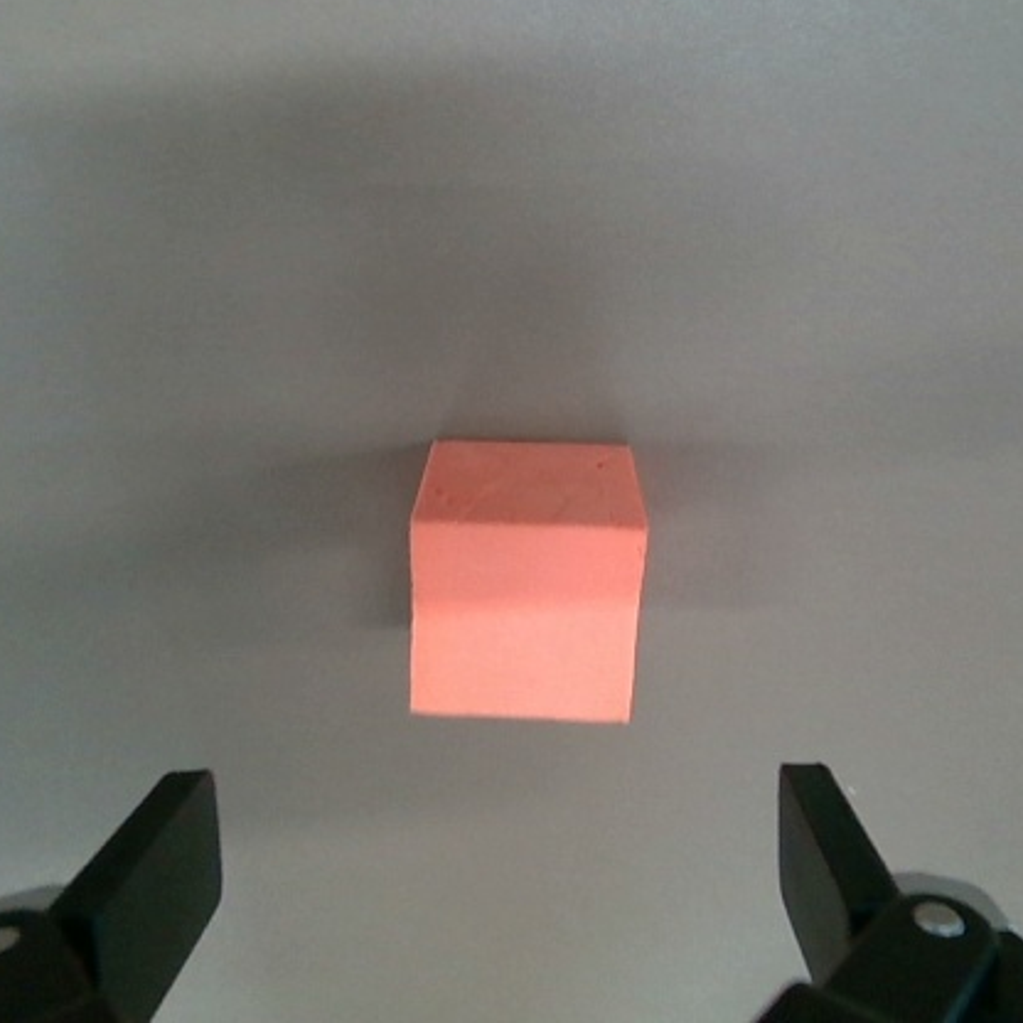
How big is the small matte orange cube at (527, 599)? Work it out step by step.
True size ≈ 8.2 cm
Opposite edges: (524, 718), (531, 442)
Size in the image = √((531 - 524)² + (718 - 442)²) = 276 px
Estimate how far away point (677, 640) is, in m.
0.333
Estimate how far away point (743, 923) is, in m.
0.386
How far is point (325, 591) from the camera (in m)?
0.323
